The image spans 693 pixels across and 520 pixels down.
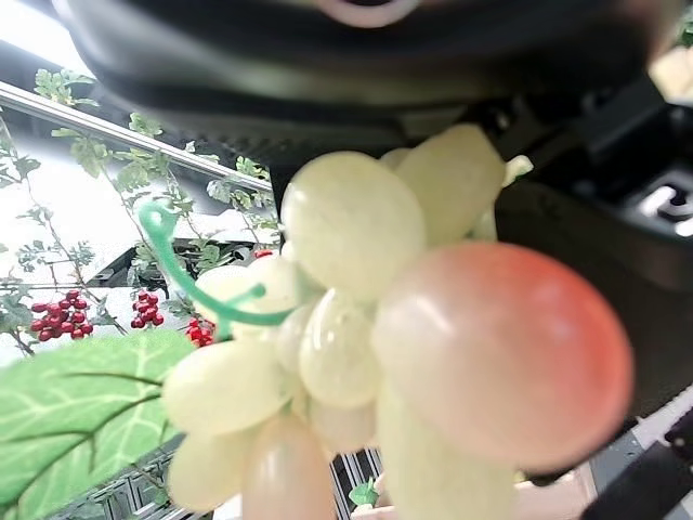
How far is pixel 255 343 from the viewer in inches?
3.18

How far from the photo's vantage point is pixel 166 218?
0.116 m

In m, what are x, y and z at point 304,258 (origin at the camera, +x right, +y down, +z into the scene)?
(-0.011, -0.002, 0.066)

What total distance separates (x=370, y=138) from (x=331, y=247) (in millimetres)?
22

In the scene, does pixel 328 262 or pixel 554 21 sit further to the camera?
pixel 328 262

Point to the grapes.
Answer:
(378, 335)

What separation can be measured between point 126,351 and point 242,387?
3.0cm

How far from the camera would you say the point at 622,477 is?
0.099 metres

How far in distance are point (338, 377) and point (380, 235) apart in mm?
31

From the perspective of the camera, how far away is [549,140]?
0.060 meters

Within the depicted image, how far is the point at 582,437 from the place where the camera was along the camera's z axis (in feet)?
0.181

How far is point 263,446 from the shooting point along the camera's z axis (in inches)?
3.01

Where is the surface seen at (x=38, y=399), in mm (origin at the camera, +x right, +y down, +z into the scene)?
(-101, 40, 102)

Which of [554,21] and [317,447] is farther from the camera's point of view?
[317,447]

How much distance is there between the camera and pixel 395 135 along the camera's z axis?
6.2 centimetres

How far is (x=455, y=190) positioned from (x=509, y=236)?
17 mm

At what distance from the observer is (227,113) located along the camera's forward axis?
0.055m

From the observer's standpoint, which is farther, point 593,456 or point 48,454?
point 48,454
